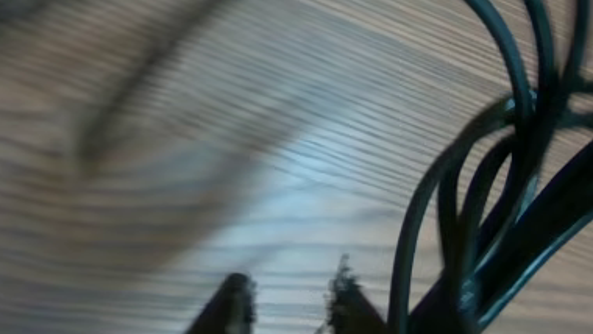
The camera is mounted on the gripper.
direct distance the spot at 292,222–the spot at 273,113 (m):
0.058
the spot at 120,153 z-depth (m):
0.244
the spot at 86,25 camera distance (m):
0.239
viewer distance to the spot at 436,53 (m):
0.292
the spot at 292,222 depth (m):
0.267
